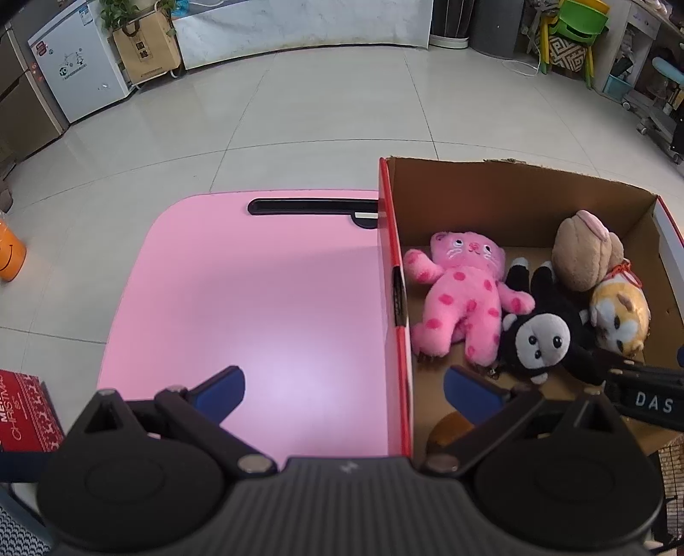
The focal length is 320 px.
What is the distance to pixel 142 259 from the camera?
330 millimetres

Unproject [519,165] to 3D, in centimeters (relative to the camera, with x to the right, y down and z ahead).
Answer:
(13.9, -10.6, 21.9)

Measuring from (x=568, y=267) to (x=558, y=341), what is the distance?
75 mm

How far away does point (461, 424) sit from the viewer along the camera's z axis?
0.20m

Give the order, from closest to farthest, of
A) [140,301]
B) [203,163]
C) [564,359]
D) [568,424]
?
[568,424]
[564,359]
[140,301]
[203,163]

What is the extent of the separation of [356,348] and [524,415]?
0.20 metres

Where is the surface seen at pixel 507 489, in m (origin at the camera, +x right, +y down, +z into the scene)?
(0.031, 0.038, 0.048)

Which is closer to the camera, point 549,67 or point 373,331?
point 373,331

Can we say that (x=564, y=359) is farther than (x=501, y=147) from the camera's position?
No

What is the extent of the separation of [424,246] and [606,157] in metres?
1.16

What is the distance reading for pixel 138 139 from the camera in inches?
36.89

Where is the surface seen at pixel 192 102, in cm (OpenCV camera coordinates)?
(-65.9, -79.8, 102.2)

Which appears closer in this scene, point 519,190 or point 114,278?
point 519,190

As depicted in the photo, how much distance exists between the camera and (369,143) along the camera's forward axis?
0.81 meters

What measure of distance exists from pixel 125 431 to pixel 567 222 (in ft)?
1.10

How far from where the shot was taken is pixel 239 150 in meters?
0.82

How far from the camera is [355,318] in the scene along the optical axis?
288 millimetres

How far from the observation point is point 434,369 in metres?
0.26

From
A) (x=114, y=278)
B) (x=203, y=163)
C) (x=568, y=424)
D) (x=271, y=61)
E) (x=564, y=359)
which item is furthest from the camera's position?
(x=271, y=61)

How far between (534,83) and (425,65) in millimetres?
560

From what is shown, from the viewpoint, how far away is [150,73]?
109.5cm

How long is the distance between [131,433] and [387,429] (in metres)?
0.21

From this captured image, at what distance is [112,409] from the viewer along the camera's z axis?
0.07m
